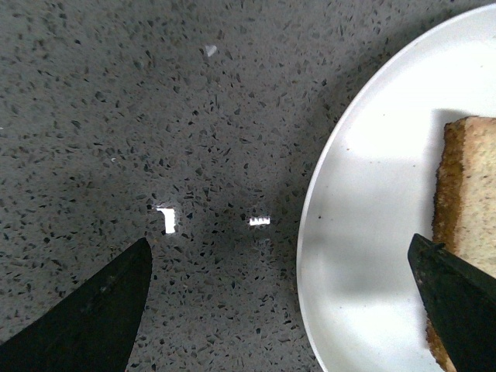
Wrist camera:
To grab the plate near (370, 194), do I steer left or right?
right
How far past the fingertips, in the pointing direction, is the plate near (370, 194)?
approximately 3.0 centimeters
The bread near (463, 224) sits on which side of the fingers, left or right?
right
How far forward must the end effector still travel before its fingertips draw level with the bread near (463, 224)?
approximately 1.7 centimeters
